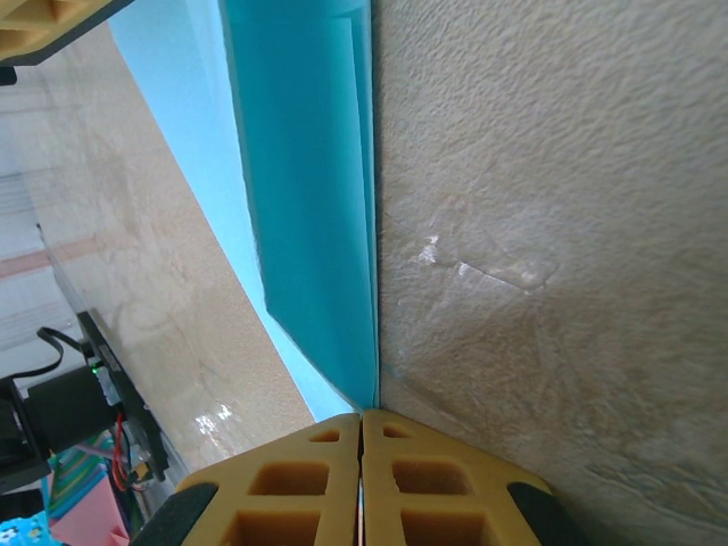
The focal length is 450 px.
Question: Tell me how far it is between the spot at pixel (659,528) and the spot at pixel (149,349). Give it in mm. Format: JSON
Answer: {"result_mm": 264}

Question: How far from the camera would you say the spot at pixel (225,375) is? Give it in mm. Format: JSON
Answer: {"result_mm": 163}

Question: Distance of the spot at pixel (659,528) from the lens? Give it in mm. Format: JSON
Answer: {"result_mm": 52}

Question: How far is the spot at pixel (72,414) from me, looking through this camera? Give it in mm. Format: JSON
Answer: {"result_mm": 371}

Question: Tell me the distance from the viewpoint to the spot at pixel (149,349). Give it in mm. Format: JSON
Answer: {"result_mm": 262}

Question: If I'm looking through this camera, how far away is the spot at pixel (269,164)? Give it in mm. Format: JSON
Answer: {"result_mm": 68}

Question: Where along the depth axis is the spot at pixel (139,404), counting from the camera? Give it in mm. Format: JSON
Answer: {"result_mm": 354}

